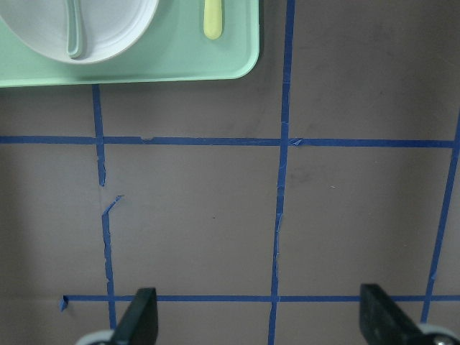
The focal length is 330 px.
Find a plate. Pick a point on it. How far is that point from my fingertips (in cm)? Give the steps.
Where the fingertips would meet: at (256, 293), depth ≈ 16.0 cm
Plate: at (108, 29), depth ≈ 39.6 cm
Ahead = object depth - fingertip depth = 39.6 - 16.0 = 23.6 cm
Right of the fingertips ≈ -15.7 cm
Down from the fingertips ≈ -22.9 cm
Straight-line distance = √(ahead² + right² + down²) = √(23.6² + (-15.7)² + (-22.9)²) = 36.4 cm
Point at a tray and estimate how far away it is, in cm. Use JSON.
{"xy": [180, 68], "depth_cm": 41.3}
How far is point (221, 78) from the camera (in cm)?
40.3
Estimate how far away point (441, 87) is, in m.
0.429
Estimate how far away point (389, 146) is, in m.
0.447
